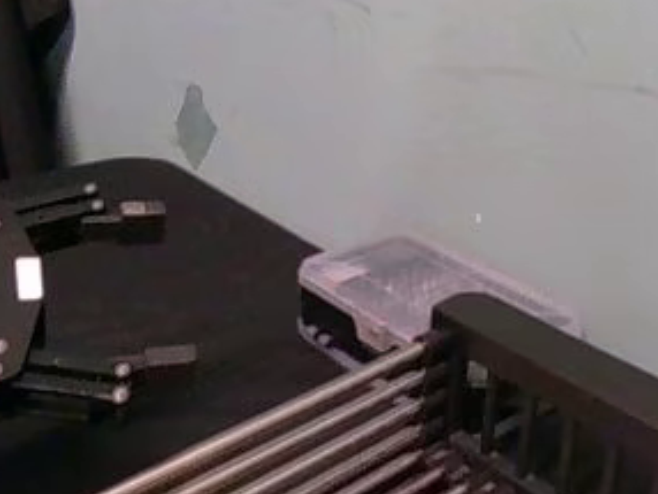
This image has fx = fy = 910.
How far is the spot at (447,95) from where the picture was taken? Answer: 54.6cm.
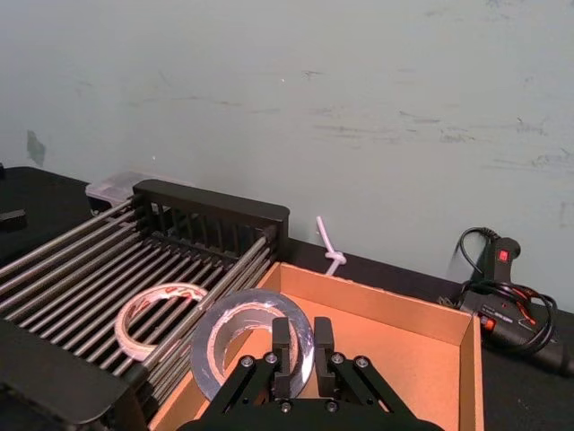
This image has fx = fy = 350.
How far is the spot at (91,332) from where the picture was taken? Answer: 34.4cm.
